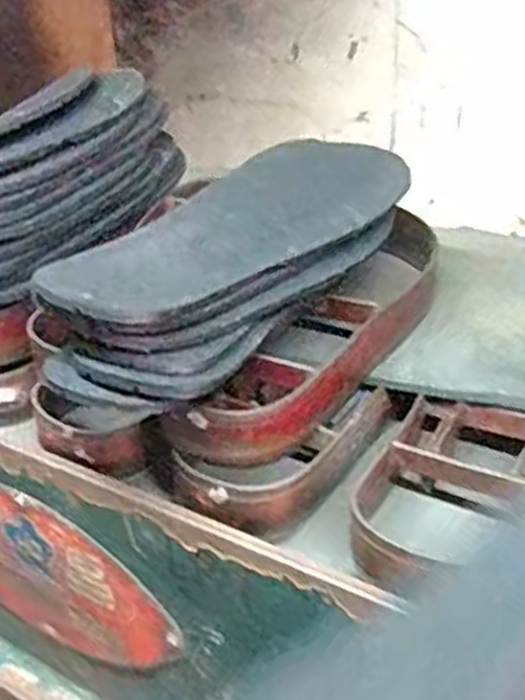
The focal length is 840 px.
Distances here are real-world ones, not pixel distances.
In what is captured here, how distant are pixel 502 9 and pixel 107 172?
3.538ft

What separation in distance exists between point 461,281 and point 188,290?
0.263 m

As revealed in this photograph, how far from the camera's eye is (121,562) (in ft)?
1.656

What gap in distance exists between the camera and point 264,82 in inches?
68.26

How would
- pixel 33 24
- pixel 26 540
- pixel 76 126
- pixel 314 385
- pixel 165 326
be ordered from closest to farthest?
pixel 165 326 < pixel 314 385 < pixel 26 540 < pixel 76 126 < pixel 33 24

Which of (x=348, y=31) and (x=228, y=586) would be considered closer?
(x=228, y=586)

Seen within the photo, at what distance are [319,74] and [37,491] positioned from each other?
1.340 m

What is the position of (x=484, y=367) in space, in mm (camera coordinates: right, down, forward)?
(137, 11, 531)

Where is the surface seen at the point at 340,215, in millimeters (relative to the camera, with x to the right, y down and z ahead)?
(49, -86, 535)

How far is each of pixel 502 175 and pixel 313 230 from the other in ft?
3.872

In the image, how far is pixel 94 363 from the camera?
0.432 meters

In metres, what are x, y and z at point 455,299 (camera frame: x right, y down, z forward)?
(0.137, -0.036, 0.606)

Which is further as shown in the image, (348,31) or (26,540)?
(348,31)

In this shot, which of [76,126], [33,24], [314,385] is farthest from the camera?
[33,24]

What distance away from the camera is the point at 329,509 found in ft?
1.650

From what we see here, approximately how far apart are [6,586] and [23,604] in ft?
0.058

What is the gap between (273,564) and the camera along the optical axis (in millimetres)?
438

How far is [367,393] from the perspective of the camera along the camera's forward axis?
1.741 ft

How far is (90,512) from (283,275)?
180 millimetres

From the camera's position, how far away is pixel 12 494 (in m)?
0.538

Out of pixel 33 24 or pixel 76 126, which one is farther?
pixel 33 24

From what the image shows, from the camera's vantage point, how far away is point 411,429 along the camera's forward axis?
0.500 metres

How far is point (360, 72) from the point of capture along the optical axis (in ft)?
5.305
